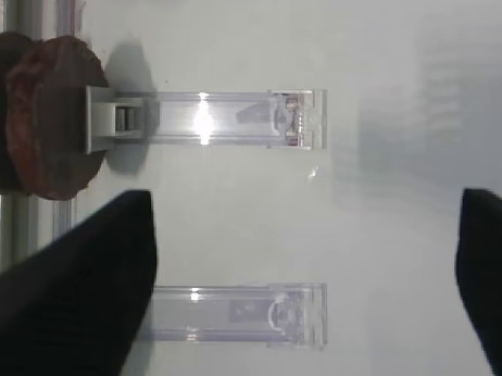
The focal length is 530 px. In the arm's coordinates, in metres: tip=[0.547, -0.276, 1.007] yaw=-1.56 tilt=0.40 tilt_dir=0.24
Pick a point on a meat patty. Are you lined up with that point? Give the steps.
Meat patty: at (47, 83)
Where the gripper would land: (335, 157)
Gap right in the picture ≈ -0.142 m
Gap up in the picture ≈ 0.041 m
Picture right, in the arm's axes = (cos(yaw), sin(yaw)) = (cos(-1.56), sin(-1.56)) = (0.011, -1.000)
Picture up, in the arm's axes = (-sin(yaw), cos(yaw)) = (1.000, 0.011)
Move = gap right × picture right + gap up × picture up = -0.142 × (0.011, -1.000) + 0.041 × (1.000, 0.011) = (0.039, 0.142) m
Target = tip + move = (0.547, -0.276) + (0.039, 0.142) = (0.586, -0.134) m
Length of the move = √(0.039² + 0.142²) = 0.147 m
Lined up (within 0.02 m)? 0.147 ≥ 0.02, so no
